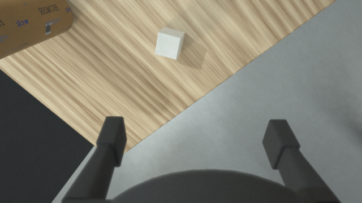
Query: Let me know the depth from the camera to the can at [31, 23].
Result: Maybe 0.245 m.
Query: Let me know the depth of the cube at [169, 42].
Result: Maybe 0.280 m.
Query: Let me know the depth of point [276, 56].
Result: Maybe 1.059 m.
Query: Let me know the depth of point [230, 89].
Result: Maybe 1.180 m.
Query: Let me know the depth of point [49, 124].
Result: Maybe 0.782 m.
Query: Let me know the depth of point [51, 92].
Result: Maybe 0.388 m.
